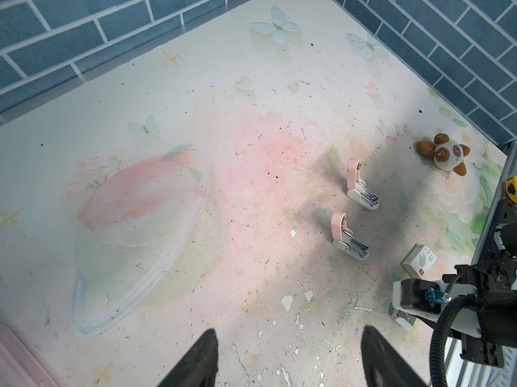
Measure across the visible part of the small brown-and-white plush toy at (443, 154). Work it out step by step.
True size ≈ 6.5 cm
Endpoints: (437, 166), (452, 140)
Size in pixels = √((452 − 437)² + (166 − 140)²) = 30 px
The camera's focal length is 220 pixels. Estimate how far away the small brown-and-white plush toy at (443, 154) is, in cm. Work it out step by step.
Depth = focal length × true size / size in pixels = 220 × 6.5 / 30 = 47.7 cm
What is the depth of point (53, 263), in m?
0.27
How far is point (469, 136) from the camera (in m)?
0.55
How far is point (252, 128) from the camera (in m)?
0.40
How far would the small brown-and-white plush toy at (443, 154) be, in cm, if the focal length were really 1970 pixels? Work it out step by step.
Depth = focal length × true size / size in pixels = 1970 × 6.5 / 30 = 426.8 cm
